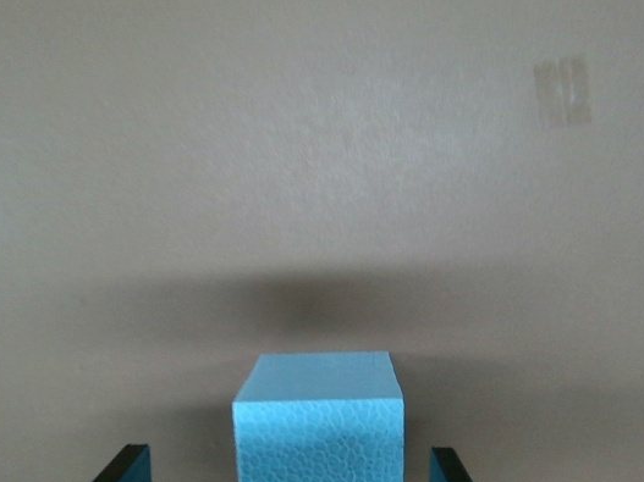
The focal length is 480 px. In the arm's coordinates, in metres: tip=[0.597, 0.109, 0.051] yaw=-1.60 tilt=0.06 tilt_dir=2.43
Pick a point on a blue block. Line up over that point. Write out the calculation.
Blue block: at (319, 417)
Where the gripper would land: (292, 453)
Error right in the picture ~ 0.010 m
Error up in the picture ~ 0.013 m
Picture right, in the arm's axes = (cos(yaw), sin(yaw)) = (cos(-1.60), sin(-1.60)) = (-0.029, -1.000)
Picture up, in the arm's axes = (-sin(yaw), cos(yaw)) = (1.000, -0.029)
Move = error right * picture right + error up * picture up = 0.010 * (-0.029, -1.000) + 0.013 * (1.000, -0.029) = (0.013, -0.010) m
New position = tip + move = (0.597, 0.109) + (0.013, -0.010) = (0.610, 0.099) m
Length of the move = sqrt(0.013**2 + (-0.010)**2) = 0.016 m
Lined up to begin with (within 0.02 m)? 0.016 < 0.02, so yes
